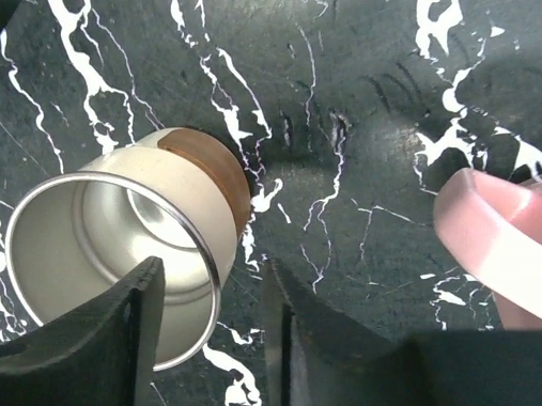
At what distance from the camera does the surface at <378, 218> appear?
Looks like 218 millimeters.
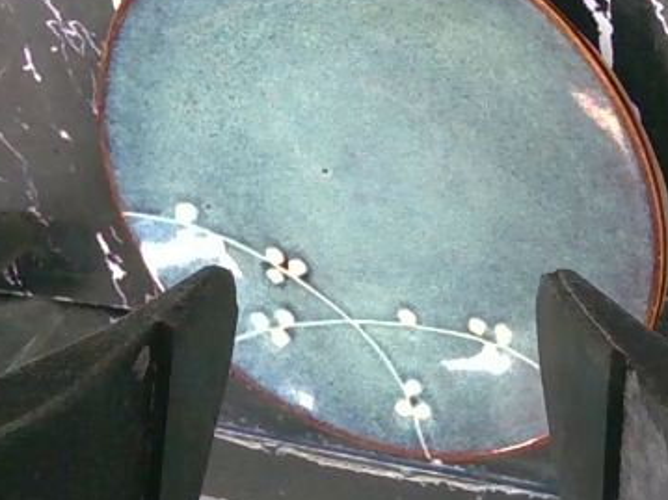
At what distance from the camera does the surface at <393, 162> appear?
Looks like 279 millimeters.
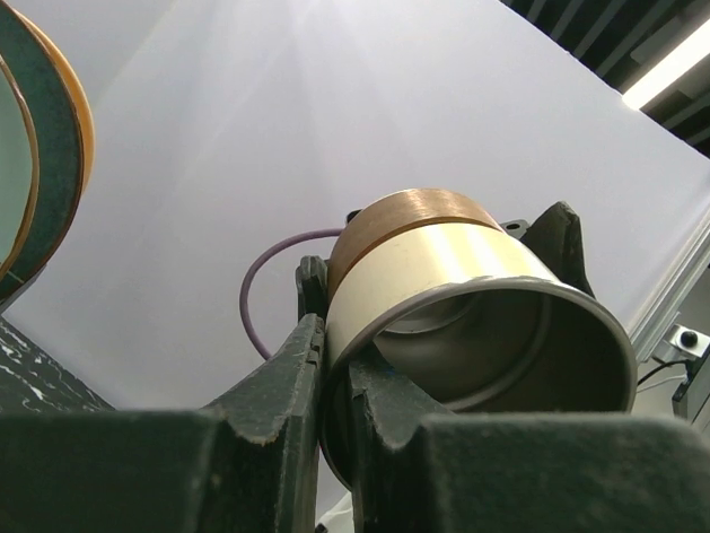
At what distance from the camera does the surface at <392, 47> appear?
Looks like 880 millimeters.
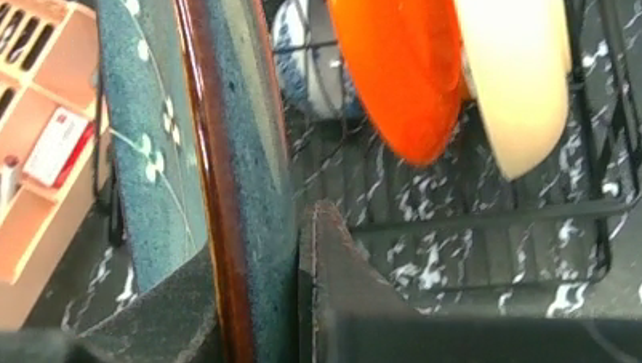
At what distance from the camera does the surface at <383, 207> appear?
Looks like 588 millimeters.
